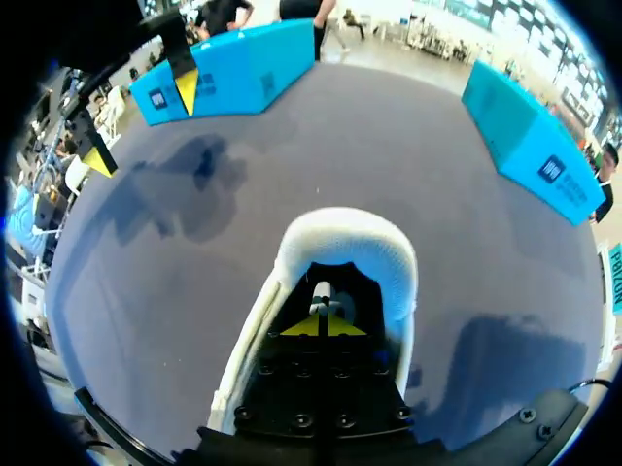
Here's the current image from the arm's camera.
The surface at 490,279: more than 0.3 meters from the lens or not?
no
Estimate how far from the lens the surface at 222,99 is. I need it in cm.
It's roughly 25.4 centimeters from the lens.
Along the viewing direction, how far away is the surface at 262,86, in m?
The surface at 262,86 sits about 0.247 meters away.
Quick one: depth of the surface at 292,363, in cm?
6.9 centimeters from the camera.
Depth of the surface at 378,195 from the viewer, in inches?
Maybe 8.1 inches.
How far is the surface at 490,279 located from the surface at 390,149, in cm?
Approximately 19.9 centimeters.
